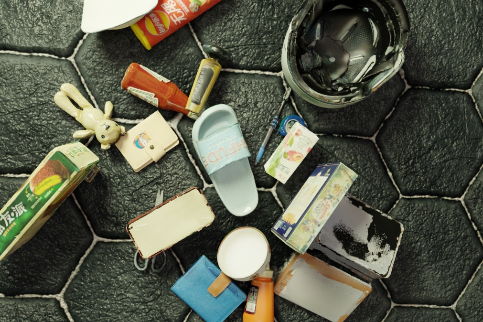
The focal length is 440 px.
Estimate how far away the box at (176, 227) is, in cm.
89.4
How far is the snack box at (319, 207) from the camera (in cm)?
88.1
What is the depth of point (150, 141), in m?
0.908
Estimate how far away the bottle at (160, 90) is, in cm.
90.7
